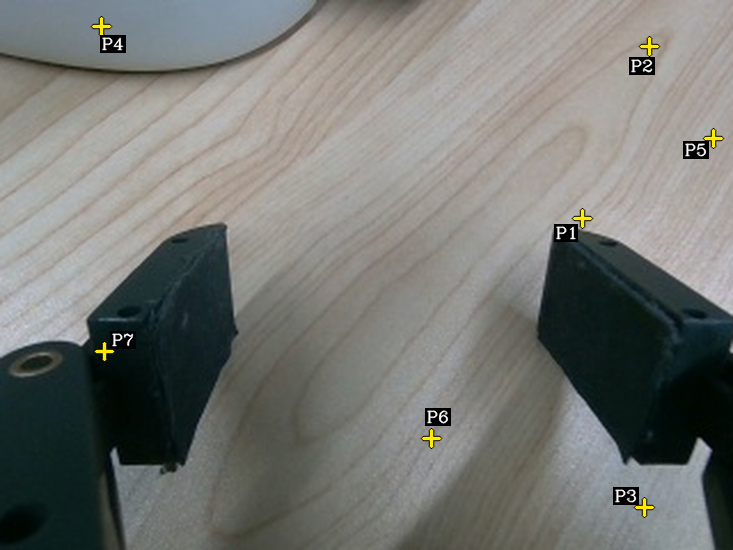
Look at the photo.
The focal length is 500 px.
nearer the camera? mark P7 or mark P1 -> mark P7
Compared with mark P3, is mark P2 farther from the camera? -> yes
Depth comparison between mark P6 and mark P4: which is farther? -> mark P4
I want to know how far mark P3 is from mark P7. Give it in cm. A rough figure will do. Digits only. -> 10
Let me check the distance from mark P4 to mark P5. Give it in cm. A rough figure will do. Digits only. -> 16
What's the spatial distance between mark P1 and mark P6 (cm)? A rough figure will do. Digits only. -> 6
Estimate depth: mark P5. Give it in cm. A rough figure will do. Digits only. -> 13
